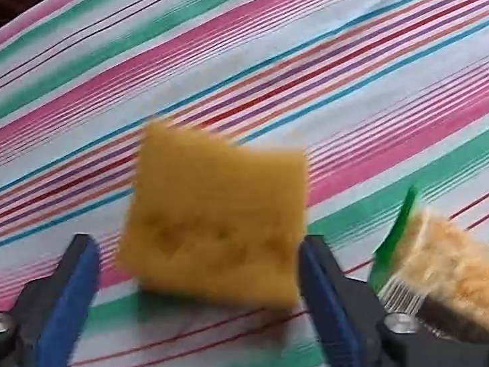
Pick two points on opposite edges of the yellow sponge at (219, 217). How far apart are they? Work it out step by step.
Actual size: about 5.9 cm
Edge pixels: (203, 298), (234, 144)
Size in pixels = sqrt((234 - 203)^2 + (298 - 144)^2) = 157 px
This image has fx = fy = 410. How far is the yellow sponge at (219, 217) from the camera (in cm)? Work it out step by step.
Distance from the camera = focal length * actual size / size in pixels = 410 * 5.9 / 157 = 15.4 cm
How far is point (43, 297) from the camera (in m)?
0.082
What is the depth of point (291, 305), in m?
0.155
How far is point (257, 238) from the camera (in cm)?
14.4
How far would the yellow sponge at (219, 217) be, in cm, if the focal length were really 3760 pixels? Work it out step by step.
Distance from the camera = focal length * actual size / size in pixels = 3760 * 5.9 / 157 = 141.3 cm
